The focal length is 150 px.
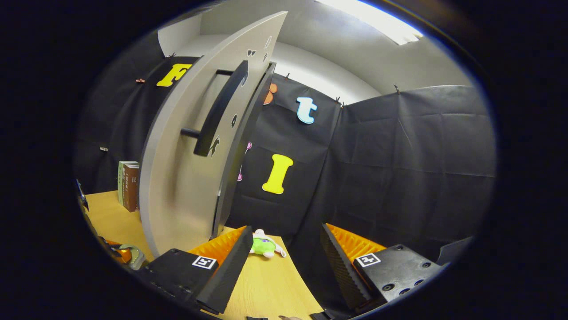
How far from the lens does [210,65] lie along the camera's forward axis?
0.348ft

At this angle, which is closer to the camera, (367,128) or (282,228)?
(367,128)

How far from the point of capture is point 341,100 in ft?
3.837

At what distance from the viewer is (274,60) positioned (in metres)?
1.218

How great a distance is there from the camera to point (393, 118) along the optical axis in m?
0.658

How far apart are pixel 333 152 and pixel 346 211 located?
51.2 cm

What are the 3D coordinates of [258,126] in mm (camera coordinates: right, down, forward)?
(-177, -274, 908)

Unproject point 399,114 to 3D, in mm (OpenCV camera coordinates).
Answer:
(714, -347, 620)

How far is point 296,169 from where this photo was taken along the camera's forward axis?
3.288ft

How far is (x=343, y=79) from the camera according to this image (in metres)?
1.533

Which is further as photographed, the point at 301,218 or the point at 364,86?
the point at 364,86

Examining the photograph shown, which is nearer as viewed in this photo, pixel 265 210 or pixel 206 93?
pixel 206 93

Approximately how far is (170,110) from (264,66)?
46.0 centimetres

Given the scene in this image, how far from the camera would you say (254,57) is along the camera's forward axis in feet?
0.774

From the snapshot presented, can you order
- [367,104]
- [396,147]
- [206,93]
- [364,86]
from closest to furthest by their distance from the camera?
1. [206,93]
2. [396,147]
3. [367,104]
4. [364,86]

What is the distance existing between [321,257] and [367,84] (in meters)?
2.674

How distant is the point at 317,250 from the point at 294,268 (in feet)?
1.584

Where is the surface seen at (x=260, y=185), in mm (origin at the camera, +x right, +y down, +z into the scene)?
(-158, 167, 923)

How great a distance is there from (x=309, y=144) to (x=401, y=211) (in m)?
0.795

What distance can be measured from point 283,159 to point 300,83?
76.7cm

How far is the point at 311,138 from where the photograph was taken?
1038 millimetres

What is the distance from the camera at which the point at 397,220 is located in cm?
48.1

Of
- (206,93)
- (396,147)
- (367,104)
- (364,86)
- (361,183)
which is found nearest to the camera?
(206,93)
